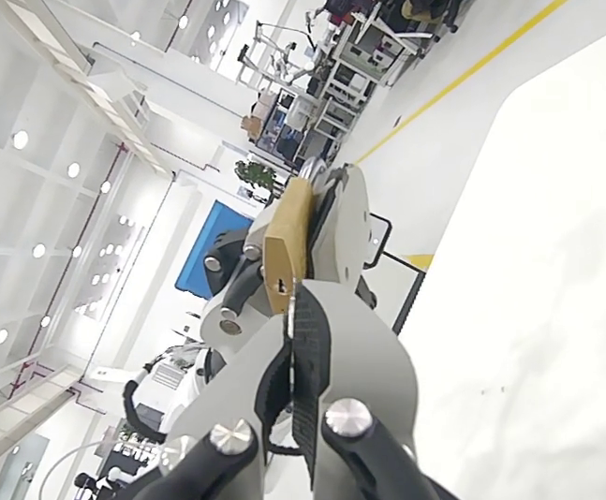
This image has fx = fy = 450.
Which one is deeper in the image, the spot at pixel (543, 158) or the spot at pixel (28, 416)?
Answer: The spot at pixel (28, 416).
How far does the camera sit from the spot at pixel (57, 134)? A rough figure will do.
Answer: About 4.9 m.
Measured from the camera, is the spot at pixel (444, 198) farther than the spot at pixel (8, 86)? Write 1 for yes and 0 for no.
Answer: 0
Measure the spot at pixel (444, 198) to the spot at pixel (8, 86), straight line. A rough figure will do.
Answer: About 3.9 m.
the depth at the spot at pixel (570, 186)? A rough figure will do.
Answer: About 0.4 m.
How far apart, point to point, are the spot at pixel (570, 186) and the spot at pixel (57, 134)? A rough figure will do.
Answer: About 5.5 m.
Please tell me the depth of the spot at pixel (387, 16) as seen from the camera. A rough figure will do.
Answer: About 4.3 m.
